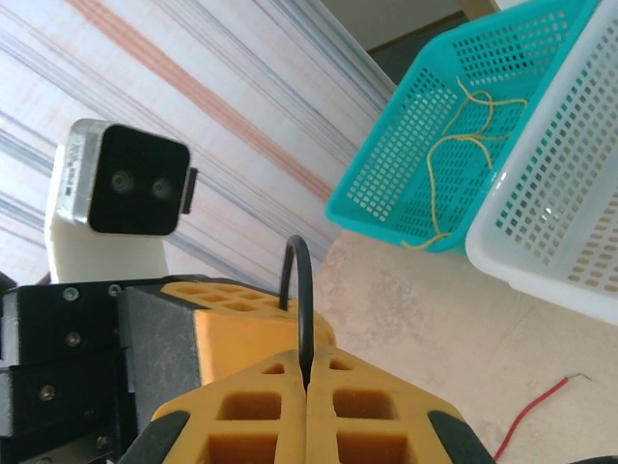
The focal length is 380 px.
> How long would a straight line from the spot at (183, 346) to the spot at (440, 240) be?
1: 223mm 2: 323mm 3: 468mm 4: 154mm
2
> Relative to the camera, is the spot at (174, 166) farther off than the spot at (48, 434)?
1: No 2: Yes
2
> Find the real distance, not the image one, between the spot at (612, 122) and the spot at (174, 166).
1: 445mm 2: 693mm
1
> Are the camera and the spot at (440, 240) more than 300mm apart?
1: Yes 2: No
1
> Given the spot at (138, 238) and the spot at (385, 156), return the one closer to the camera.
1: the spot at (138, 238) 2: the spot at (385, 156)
1
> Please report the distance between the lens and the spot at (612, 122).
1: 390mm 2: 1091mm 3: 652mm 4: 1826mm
1
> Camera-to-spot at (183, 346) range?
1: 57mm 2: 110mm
2
